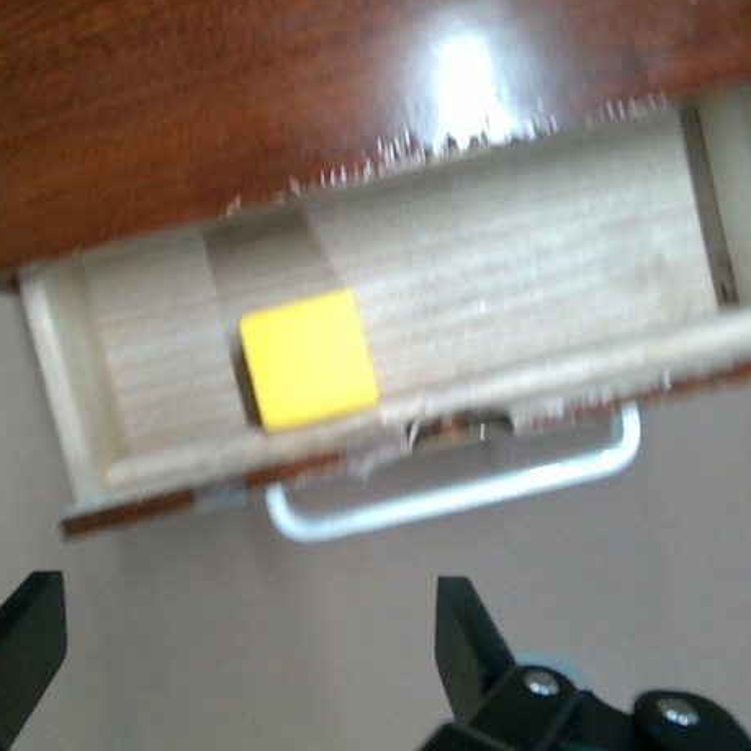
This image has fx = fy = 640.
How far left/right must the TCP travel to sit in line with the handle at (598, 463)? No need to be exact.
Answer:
It comes to 14cm right.
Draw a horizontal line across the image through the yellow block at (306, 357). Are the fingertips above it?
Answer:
No.
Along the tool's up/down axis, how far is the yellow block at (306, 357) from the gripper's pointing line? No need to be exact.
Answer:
A correction of 5cm up.
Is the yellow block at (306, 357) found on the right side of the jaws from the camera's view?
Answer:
Yes
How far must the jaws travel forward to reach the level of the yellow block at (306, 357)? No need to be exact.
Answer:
Looks like 11cm.
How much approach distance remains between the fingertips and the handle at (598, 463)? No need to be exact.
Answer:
Around 11cm to go.
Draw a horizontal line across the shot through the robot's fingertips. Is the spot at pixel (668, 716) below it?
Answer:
Yes.
